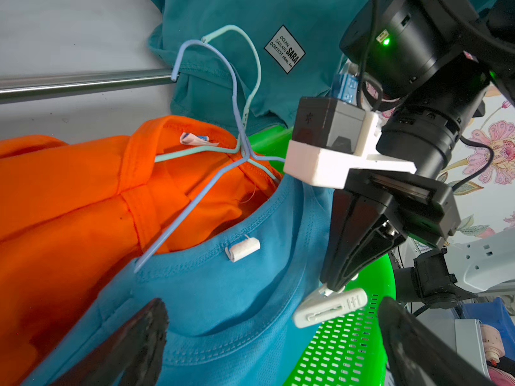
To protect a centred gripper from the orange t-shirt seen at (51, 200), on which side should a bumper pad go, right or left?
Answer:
left
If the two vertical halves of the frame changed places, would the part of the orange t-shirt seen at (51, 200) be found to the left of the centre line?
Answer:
no
